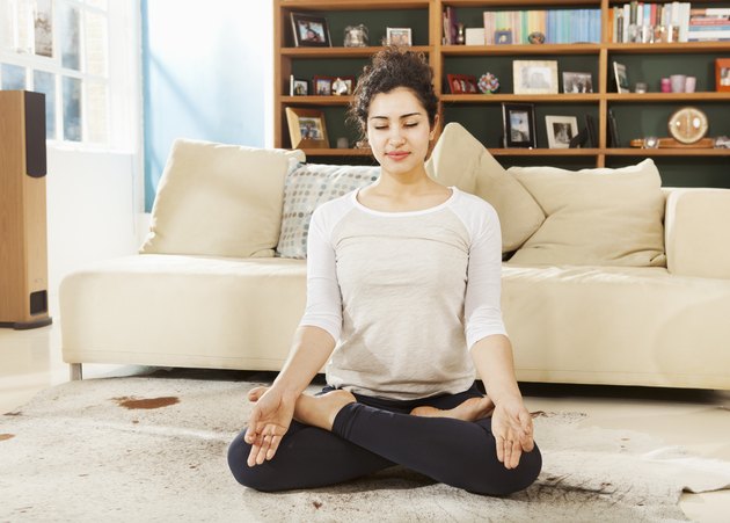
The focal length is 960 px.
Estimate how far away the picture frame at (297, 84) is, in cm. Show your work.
Opposite edges: (292, 74), (292, 96)
Actual size: about 13.3 cm
Size in the image = 96 - 74 = 22 px
Distance = focal length * actual size / size in the image = 960 * 13.3 / 22 = 580.4 cm
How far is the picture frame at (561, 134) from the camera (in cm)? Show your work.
Opposite edges: (546, 131), (578, 131)
Actual size: about 19.5 cm
Size in the image = 578 - 546 = 32 px
Distance = focal length * actual size / size in the image = 960 * 19.5 / 32 = 585.0 cm
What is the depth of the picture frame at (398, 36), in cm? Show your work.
Opposite edges: (385, 36), (412, 36)
Actual size: about 16.3 cm
Size in the image = 412 - 385 = 27 px
Distance = focal length * actual size / size in the image = 960 * 16.3 / 27 = 579.6 cm
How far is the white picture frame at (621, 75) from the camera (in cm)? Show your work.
Opposite edges: (617, 61), (624, 93)
Actual size: about 18.8 cm
Size in the image = sqrt((624 - 617)^2 + (93 - 61)^2) = 33 px
Distance = focal length * actual size / size in the image = 960 * 18.8 / 33 = 546.9 cm
